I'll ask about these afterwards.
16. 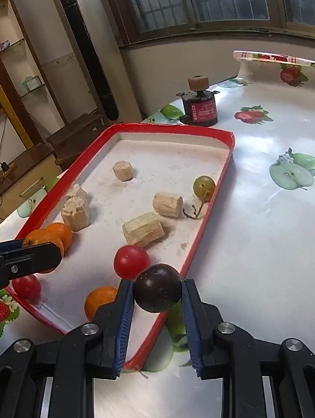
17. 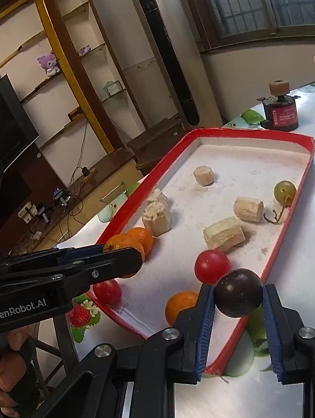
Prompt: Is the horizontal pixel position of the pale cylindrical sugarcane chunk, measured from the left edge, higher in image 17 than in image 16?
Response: yes

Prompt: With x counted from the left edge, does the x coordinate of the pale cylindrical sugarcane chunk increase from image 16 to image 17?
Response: yes

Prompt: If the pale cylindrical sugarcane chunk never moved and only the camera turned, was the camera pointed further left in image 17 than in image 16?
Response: yes

